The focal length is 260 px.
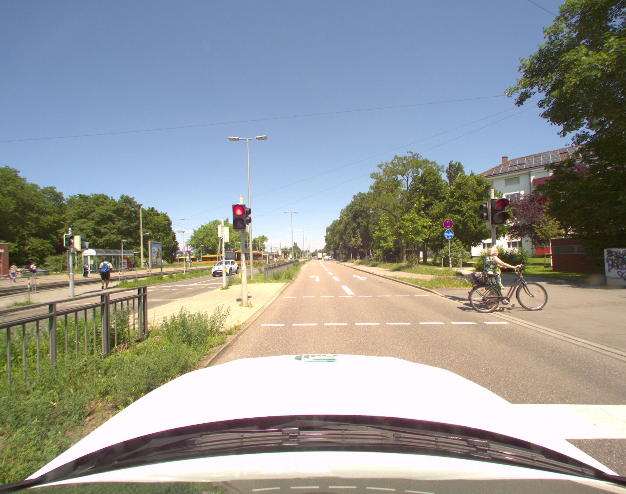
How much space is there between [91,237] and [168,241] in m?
18.6

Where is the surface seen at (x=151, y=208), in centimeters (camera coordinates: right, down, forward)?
(-4473, -1054, 7309)

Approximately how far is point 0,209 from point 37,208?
14.6m

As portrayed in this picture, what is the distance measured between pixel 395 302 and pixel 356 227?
170 feet

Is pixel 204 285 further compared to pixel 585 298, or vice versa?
pixel 204 285

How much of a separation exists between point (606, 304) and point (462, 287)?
4.33 metres

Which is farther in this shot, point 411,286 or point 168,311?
point 411,286

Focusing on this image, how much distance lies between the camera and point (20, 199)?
5759cm

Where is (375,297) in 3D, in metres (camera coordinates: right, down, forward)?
(2.26, 1.80, 9.36)

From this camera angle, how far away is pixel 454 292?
10.0 meters

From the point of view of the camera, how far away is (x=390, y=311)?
706cm

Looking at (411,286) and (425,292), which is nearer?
(425,292)

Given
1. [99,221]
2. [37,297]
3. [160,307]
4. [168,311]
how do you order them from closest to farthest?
[168,311]
[160,307]
[37,297]
[99,221]

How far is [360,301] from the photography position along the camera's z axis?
28.1ft

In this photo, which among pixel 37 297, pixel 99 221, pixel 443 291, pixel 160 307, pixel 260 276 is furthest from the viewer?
pixel 99 221

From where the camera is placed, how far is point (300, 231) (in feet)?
235

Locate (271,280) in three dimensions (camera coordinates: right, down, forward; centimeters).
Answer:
(-241, 191, 1507)

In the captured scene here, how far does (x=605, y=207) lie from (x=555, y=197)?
2.35m

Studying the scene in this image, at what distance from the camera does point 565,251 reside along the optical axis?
1797 centimetres

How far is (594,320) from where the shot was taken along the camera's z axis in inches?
216

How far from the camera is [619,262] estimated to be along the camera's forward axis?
9.48 m

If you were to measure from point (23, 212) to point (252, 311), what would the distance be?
266 feet

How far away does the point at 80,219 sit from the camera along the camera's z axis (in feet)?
171
